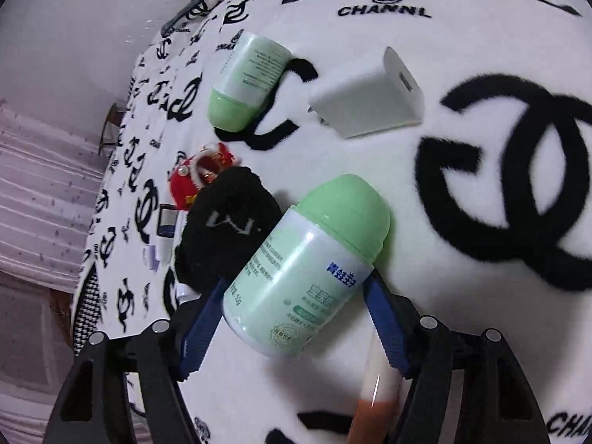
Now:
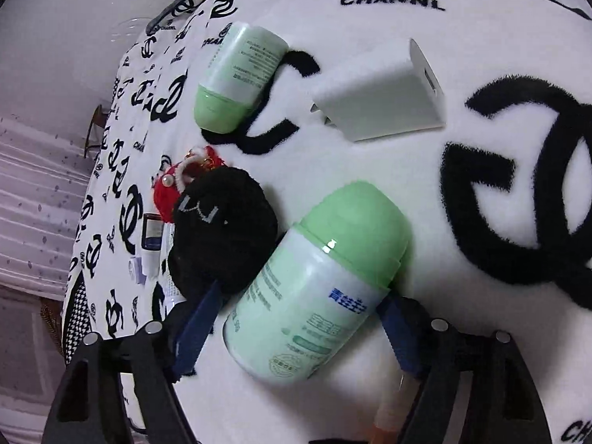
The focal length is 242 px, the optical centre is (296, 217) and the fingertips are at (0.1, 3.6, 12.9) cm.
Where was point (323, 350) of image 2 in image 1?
[318, 320]
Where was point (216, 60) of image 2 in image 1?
[228, 67]
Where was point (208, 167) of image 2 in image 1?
[219, 160]
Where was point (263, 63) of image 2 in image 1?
[269, 70]
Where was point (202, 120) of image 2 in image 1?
[215, 120]
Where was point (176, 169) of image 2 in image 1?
[191, 161]
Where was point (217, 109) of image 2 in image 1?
[229, 111]
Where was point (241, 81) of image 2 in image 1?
[250, 86]
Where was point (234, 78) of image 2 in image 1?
[243, 83]
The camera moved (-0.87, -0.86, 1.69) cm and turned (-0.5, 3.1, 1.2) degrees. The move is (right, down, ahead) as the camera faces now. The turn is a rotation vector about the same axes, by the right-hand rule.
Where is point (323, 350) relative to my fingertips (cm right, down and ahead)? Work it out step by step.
Same point in image 1: (318, 320)
Lens distortion: too large to triangulate
Depth by eye ≈ 8.1 cm
Right of the camera ≈ 1.0 cm
Down from the camera ≈ 5.0 cm
From the fingertips = (right, down, depth) − fingertips = (1.0, 5.0, 8.1) − (0.1, 3.6, 12.9) = (0.9, 1.4, -4.8) cm
Would the fingertips close on that exact spot? no
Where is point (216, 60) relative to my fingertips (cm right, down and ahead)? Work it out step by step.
Same point in image 1: (228, 67)
Lens distortion: too large to triangulate
Depth by eye ≈ 13.5 cm
Right of the camera ≈ -5.5 cm
Down from the camera ≈ -10.8 cm
From the fingertips = (right, down, depth) − fingertips = (-5.5, -10.8, 13.5) − (0.1, 3.6, 12.9) = (-5.6, -14.4, 0.6) cm
Would the fingertips close on that exact spot? no
